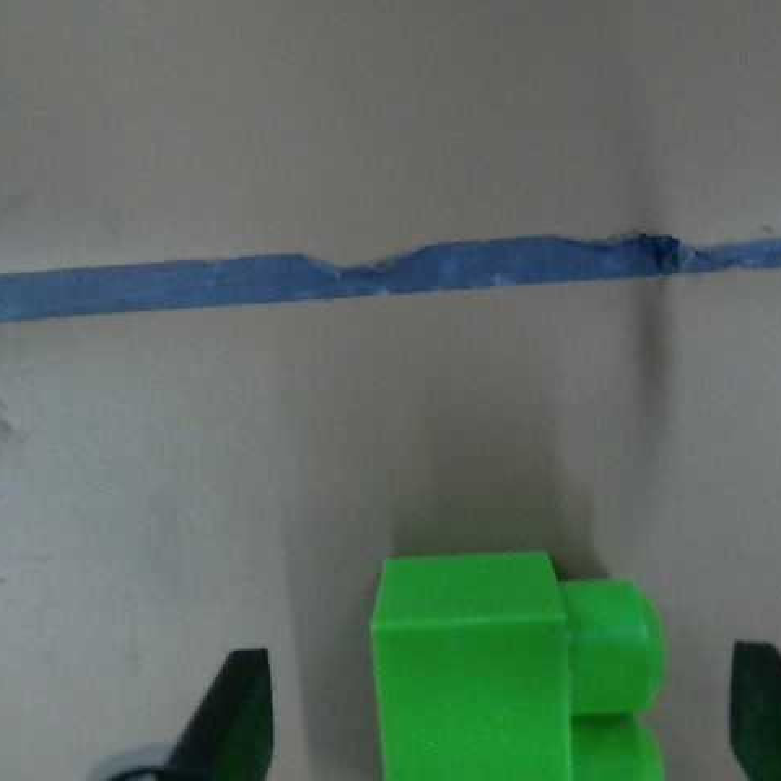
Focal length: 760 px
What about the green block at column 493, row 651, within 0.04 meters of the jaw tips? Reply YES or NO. YES.
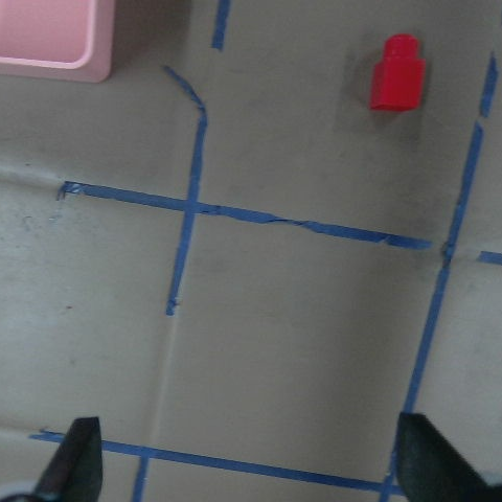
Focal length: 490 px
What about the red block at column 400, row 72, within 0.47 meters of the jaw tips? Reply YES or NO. YES.
